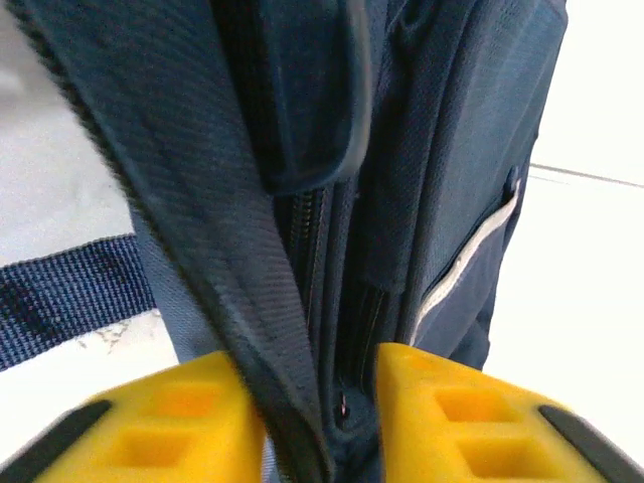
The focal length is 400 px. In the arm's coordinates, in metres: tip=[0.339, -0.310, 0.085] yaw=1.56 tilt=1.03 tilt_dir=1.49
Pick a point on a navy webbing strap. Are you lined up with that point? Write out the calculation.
Navy webbing strap: pixel (65, 296)
Going straight down, the gripper lands at: (141, 269)
Error right in the picture ≈ -0.023 m
Error up in the picture ≈ 0.004 m
Picture right, in the arm's axes = (cos(yaw), sin(yaw)) = (cos(1.56), sin(1.56)) = (0.011, 1.000)
Picture up, in the arm's axes = (-sin(yaw), cos(yaw)) = (-1.000, 0.011)
Move = error right × picture right + error up × picture up = -0.023 × (0.011, 1.000) + 0.004 × (-1.000, 0.011) = (-0.004, -0.023) m
Target = tip + move = (0.339, -0.310) + (-0.004, -0.023) = (0.335, -0.333) m
Distance to move = √((-0.004)² + (-0.023)²) = 0.023 m
Lined up (within 0.02 m)? 0.023 ≥ 0.02, so no
